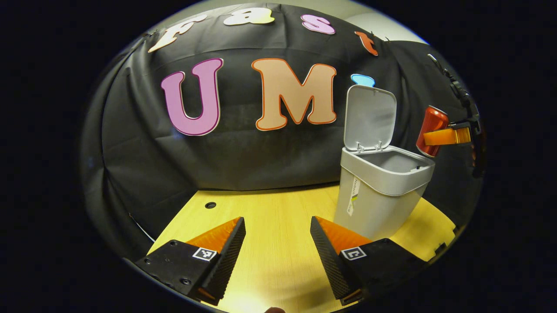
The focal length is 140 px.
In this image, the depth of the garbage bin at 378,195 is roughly 18.4 cm.
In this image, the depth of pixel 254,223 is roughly 42.8 cm.
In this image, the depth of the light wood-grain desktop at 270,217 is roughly 46.0 cm.
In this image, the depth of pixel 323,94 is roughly 45.8 cm.
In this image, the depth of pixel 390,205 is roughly 16.8 cm.
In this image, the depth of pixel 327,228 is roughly 11.0 cm.
